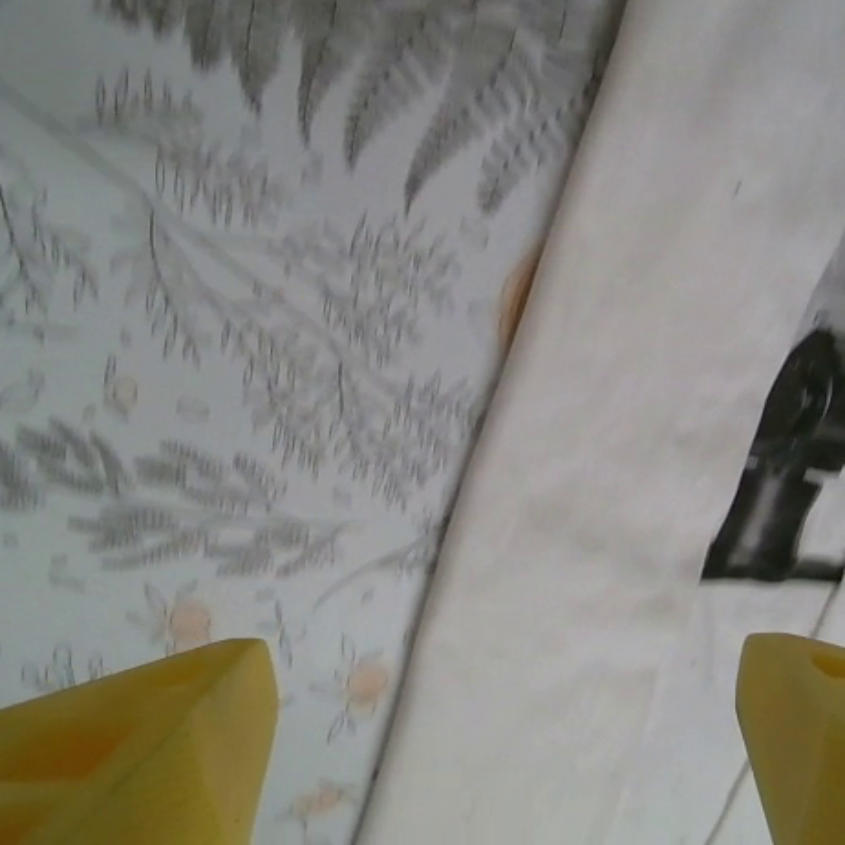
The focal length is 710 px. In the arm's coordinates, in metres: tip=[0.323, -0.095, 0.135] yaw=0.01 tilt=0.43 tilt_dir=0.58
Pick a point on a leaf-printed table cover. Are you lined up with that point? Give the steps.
Leaf-printed table cover: at (227, 213)
Going straight down, the gripper lands at: (354, 441)
Gap right in the image ≈ -0.028 m
Gap up in the image ≈ 0.063 m
Image right, in the arm's axes = (cos(yaw), sin(yaw)) = (cos(0.01), sin(0.01)) = (1.000, 0.010)
Image up, in the arm's axes = (-sin(yaw), cos(yaw)) = (-0.010, 1.000)
Move = gap right · image right + gap up · image up = -0.028 · (1.000, 0.010) + 0.063 · (-0.010, 1.000) = (-0.029, 0.063) m
Goal = tip + move = (0.323, -0.095) + (-0.029, 0.063) = (0.294, -0.032) m
Length of the move = √((-0.029)² + 0.063²) = 0.069 m
Lined up (within 0.02 m)? 0.069 ≥ 0.02, so no
